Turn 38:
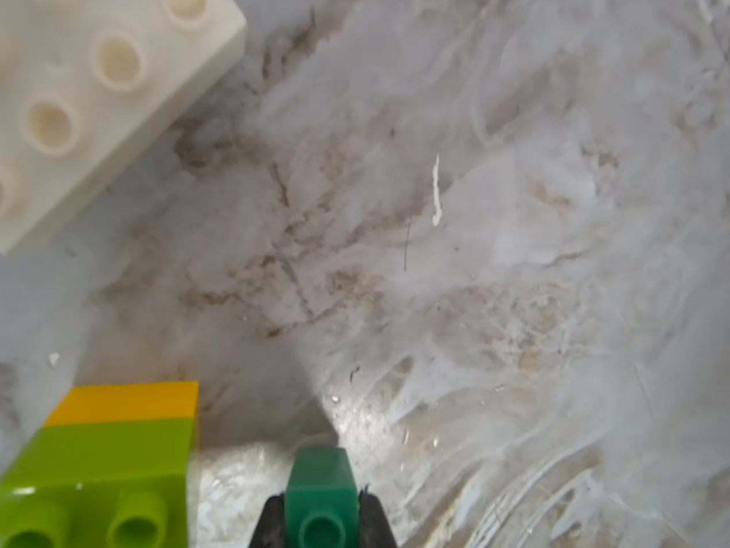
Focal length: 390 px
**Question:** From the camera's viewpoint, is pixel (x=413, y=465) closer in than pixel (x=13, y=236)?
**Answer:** no

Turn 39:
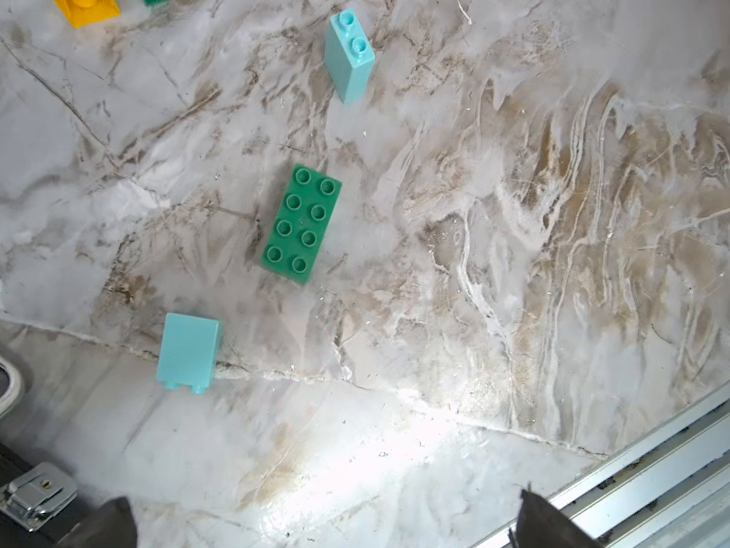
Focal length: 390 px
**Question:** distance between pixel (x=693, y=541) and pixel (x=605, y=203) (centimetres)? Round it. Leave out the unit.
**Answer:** 23

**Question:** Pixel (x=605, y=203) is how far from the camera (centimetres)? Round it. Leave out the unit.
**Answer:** 30

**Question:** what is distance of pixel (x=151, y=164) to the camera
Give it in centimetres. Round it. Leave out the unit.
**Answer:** 24

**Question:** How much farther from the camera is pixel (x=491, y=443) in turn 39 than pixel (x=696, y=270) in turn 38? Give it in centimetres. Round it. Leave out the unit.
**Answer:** 11

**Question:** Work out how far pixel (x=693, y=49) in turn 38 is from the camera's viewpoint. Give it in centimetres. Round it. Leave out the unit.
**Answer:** 14

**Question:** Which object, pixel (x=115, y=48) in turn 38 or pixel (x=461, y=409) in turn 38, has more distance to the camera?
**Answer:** pixel (x=461, y=409) in turn 38

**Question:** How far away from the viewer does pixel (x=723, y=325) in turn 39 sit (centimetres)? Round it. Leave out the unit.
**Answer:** 31

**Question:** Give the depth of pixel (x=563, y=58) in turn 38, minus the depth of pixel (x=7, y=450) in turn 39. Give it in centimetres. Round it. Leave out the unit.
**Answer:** -7

